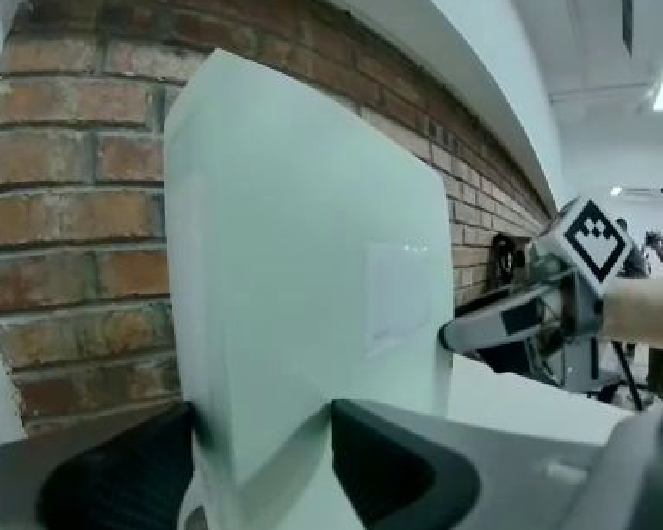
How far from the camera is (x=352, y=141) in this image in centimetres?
10.4

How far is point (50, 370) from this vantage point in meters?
0.141

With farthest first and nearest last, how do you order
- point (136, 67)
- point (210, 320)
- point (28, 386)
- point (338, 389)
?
point (136, 67) → point (28, 386) → point (338, 389) → point (210, 320)

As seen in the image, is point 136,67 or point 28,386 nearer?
point 28,386

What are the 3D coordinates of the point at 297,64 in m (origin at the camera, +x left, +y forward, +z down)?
(0.032, 0.313, -0.279)

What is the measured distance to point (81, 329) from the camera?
164 mm

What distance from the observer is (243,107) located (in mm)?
69

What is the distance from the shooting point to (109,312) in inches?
7.20

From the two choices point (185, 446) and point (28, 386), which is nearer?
point (185, 446)

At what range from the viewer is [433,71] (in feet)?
1.835

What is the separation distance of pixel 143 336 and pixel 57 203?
155mm

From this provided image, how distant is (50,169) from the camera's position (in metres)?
0.136

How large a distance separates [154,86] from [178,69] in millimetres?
36

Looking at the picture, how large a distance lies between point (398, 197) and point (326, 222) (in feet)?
0.162

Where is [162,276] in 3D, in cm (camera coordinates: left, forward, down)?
(16.4, 21.9, 1.1)

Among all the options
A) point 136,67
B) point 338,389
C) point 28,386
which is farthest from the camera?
point 136,67

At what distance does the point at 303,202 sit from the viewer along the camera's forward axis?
84 millimetres

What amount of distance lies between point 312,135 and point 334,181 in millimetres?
19

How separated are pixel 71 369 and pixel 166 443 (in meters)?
0.226

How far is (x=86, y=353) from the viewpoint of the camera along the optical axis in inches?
6.59

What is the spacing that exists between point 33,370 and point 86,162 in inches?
8.32

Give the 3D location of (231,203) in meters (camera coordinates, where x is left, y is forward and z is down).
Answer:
(0.026, 0.066, -0.017)
